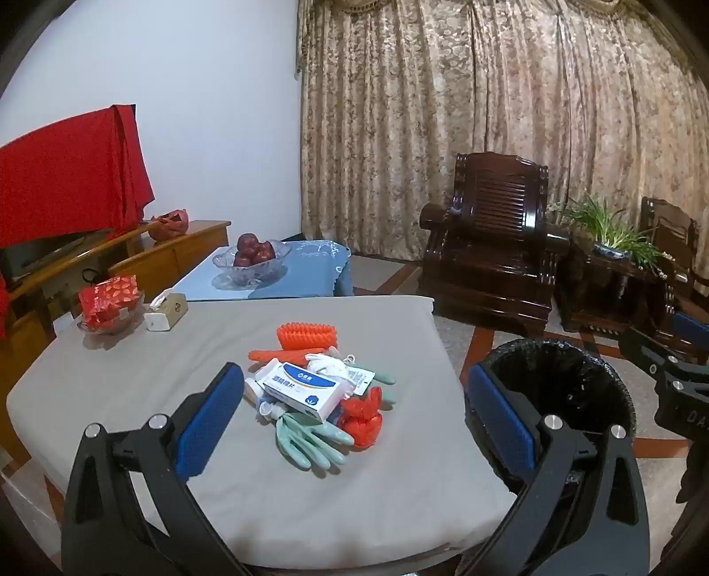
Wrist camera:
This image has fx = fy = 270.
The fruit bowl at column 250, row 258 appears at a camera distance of 0.83 m.
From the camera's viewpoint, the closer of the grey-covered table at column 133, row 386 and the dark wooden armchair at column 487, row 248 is the grey-covered table.
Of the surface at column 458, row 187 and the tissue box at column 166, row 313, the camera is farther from the surface at column 458, row 187.
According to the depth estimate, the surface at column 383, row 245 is 2.51 m from the camera.
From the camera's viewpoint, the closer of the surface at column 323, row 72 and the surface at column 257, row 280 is the surface at column 257, row 280.
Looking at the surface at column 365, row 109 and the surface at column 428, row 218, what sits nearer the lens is the surface at column 428, row 218.
